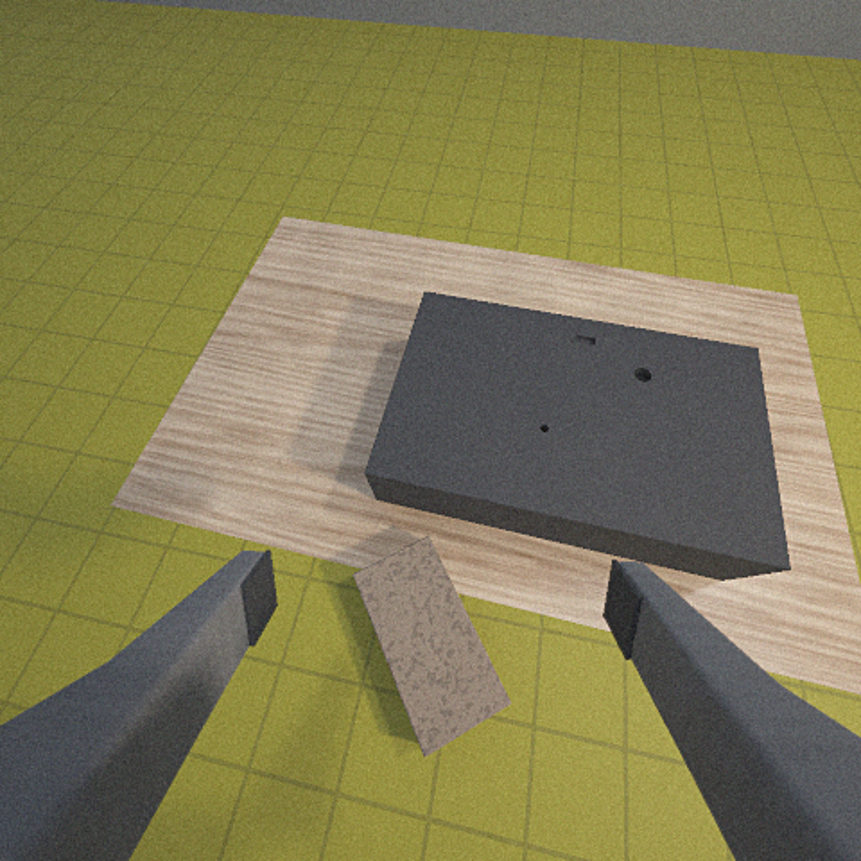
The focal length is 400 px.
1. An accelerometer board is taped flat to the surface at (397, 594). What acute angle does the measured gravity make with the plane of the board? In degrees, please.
90 deg
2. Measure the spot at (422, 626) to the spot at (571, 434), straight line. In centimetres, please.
13cm
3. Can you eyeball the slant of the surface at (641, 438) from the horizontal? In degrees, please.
0 deg
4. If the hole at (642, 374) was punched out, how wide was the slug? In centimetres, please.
1cm
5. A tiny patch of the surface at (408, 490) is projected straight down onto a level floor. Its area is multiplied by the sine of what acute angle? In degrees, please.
1 deg
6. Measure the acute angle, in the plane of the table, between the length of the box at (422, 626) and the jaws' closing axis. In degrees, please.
62 deg
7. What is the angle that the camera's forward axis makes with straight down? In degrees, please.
26 deg
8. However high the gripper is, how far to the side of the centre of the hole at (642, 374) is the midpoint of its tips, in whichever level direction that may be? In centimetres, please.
18cm
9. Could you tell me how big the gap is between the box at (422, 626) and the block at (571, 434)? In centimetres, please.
2cm
